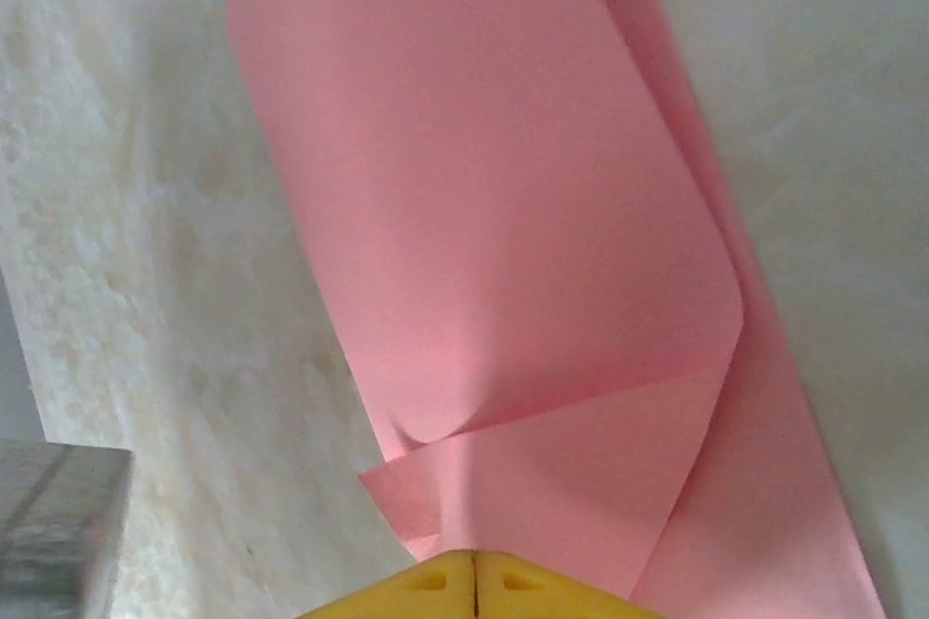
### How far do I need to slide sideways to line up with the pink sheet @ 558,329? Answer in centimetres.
Right 1.6 centimetres.

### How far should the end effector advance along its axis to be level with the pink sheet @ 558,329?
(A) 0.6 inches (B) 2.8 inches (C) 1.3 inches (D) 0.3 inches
(C)

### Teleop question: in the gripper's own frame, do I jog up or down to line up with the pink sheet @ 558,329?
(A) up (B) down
(A)

